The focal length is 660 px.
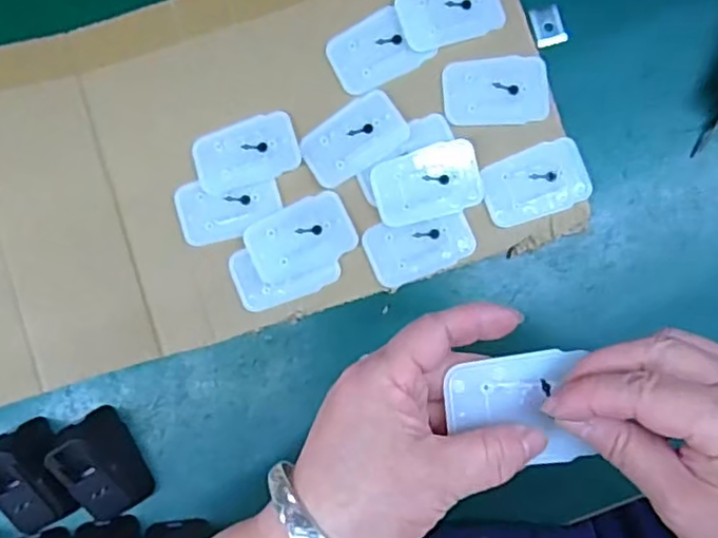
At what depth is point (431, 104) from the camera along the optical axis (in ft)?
1.45

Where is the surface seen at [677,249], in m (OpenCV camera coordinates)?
(0.217, -0.013, 0.448)

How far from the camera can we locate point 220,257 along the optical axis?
0.45 m

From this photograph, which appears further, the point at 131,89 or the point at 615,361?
the point at 131,89

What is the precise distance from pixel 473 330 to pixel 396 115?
206 millimetres

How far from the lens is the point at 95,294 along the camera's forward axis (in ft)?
1.47

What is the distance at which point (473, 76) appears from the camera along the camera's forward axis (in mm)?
440

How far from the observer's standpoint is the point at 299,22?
0.45 meters

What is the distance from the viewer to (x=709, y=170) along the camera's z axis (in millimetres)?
446

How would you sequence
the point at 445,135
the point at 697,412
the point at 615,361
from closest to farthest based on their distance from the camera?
the point at 697,412 → the point at 615,361 → the point at 445,135

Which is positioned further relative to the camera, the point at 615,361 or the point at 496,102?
the point at 496,102

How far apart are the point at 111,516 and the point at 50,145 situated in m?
0.25

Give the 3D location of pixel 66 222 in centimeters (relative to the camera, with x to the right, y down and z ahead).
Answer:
(-19.6, -3.2, 44.8)

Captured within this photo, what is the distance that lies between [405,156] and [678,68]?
0.665ft

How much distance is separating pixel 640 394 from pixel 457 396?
0.241 ft

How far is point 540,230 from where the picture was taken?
0.44 m

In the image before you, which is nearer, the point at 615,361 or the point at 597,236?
the point at 615,361

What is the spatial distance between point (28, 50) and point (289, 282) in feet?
0.78

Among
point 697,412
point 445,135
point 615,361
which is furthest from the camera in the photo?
point 445,135

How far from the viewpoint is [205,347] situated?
1.496 feet

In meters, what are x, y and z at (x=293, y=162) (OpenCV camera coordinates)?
(-0.044, -0.071, 0.443)

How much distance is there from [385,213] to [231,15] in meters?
0.17

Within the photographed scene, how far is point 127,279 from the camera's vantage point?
45.2cm
